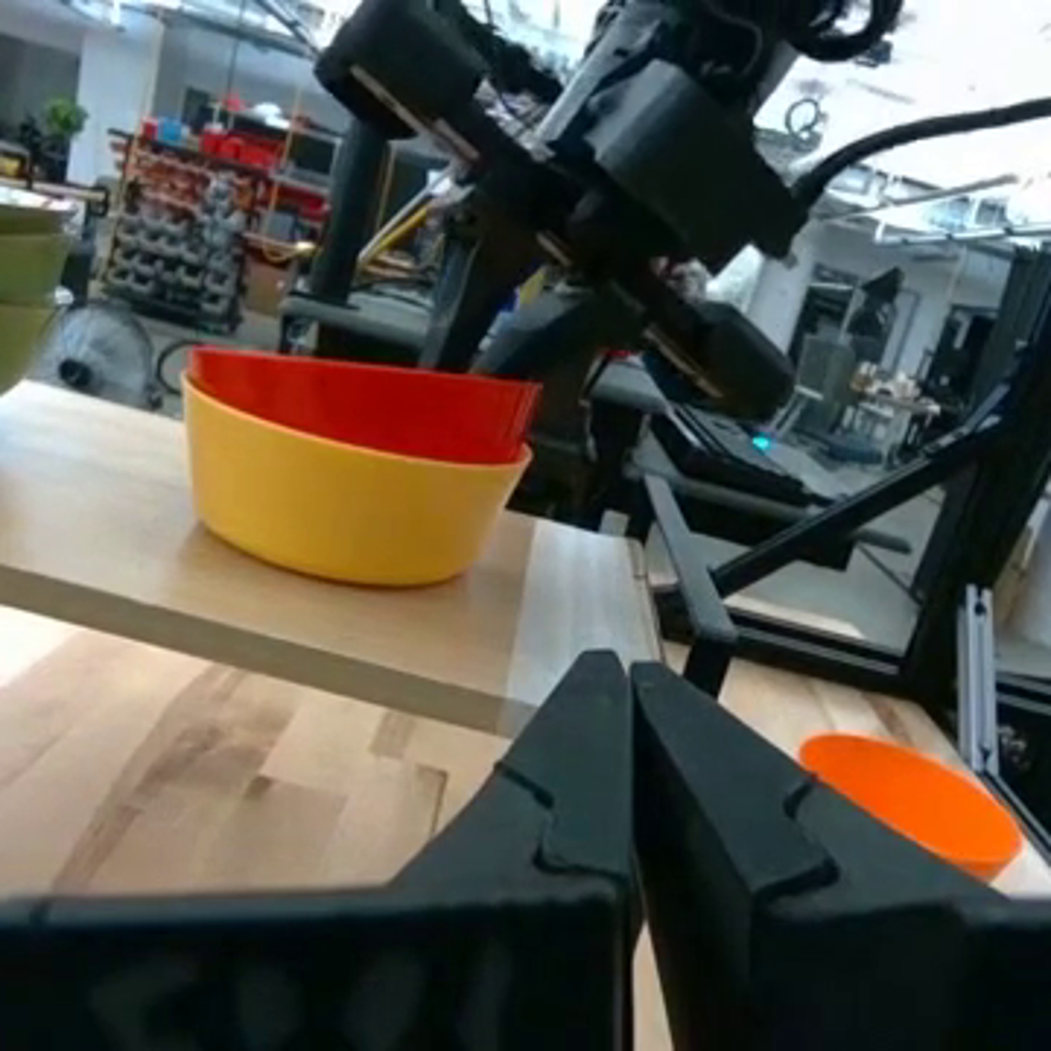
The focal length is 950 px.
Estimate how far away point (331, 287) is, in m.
1.096
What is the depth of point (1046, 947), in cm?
3.6
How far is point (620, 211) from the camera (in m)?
0.303
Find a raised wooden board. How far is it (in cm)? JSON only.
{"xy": [48, 526], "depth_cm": 26.7}
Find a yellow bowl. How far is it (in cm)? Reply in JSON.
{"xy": [340, 480], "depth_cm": 26.5}
